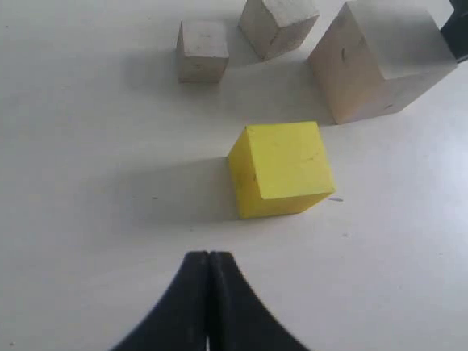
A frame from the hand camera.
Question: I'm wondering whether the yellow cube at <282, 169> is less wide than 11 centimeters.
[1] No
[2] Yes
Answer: [2] Yes

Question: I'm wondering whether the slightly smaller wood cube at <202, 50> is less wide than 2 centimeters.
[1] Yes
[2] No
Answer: [2] No

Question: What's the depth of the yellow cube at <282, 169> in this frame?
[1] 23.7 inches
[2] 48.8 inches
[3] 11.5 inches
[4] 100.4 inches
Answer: [3] 11.5 inches

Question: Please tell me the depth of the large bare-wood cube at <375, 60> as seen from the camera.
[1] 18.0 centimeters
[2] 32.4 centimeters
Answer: [2] 32.4 centimeters

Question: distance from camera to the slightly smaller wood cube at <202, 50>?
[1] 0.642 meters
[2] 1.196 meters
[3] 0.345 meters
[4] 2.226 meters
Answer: [3] 0.345 meters

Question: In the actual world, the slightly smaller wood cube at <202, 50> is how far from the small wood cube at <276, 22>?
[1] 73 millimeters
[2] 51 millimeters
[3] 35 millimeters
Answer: [1] 73 millimeters

